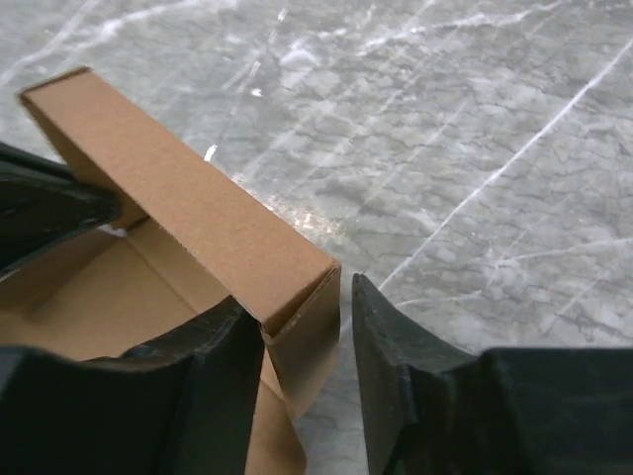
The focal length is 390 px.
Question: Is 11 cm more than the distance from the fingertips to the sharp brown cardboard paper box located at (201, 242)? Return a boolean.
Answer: true

